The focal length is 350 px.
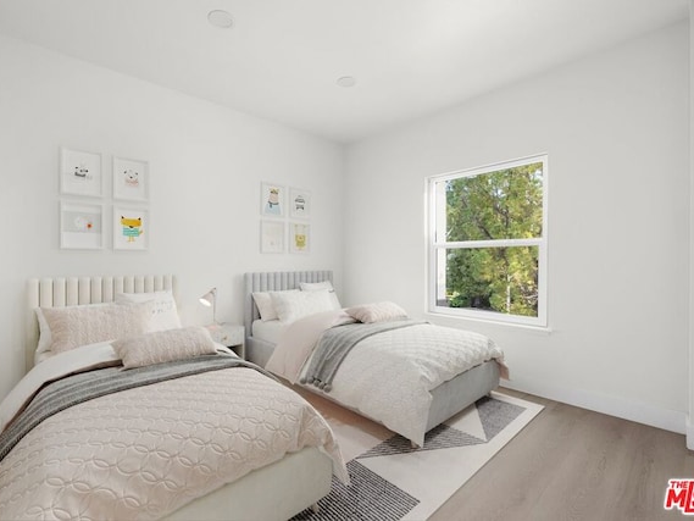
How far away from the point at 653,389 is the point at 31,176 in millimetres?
4729

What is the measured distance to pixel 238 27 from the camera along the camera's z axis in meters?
2.34

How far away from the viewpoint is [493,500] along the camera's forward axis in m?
1.78

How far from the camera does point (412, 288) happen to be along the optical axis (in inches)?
159

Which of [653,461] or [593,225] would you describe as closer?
[653,461]

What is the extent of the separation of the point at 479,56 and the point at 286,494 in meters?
3.17

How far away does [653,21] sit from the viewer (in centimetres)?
246

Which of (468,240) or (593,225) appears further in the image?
(468,240)

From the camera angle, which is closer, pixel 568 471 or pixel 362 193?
pixel 568 471

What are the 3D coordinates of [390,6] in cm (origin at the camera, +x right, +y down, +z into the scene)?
(27, -158, 220)

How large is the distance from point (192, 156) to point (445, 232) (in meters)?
2.74

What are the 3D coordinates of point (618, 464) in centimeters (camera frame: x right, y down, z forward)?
(158, 119, 211)

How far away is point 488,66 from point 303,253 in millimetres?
2655

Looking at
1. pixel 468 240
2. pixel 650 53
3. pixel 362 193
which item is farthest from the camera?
pixel 362 193

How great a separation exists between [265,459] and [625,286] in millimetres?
2803

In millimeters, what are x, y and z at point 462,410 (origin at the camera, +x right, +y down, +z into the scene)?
(898, 1171, 2778)

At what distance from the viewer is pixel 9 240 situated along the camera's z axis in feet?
7.74

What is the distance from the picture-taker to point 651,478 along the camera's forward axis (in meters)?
1.98

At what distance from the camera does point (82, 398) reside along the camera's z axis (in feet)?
4.88

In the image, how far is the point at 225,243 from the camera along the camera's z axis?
3561 millimetres

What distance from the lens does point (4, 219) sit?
235cm

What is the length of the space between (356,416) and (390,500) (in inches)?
36.5

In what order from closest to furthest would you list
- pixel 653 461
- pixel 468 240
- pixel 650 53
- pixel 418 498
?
pixel 418 498 → pixel 653 461 → pixel 650 53 → pixel 468 240
